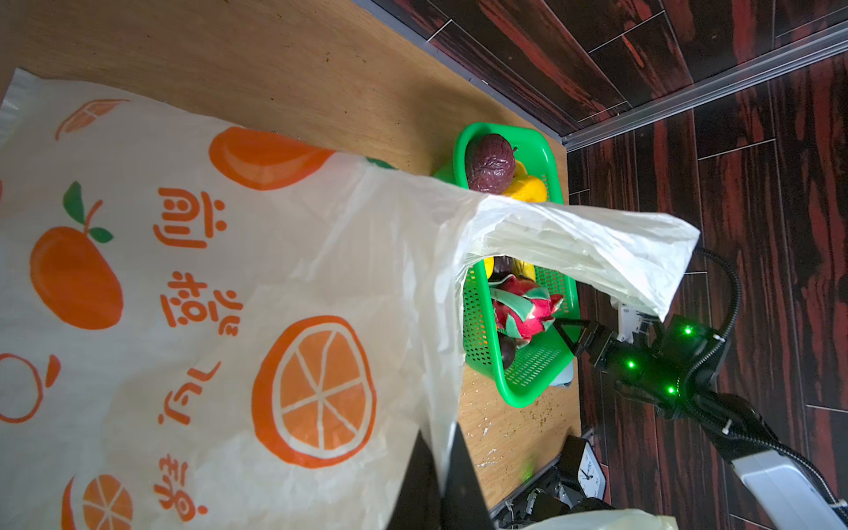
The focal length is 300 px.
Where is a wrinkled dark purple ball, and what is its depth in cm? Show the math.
Location: (490, 159)
Endpoints: (465, 166), (514, 162)
Apparent size = √((514 - 465)² + (166 - 162)²) = 49 px
Actual size ≈ 6.4 cm
Distance from the camera = focal length · actual size / apparent size = 300 · 6.4 / 49 = 39.2 cm
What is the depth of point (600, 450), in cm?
76.1
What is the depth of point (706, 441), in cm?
61.0
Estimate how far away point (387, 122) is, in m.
0.410
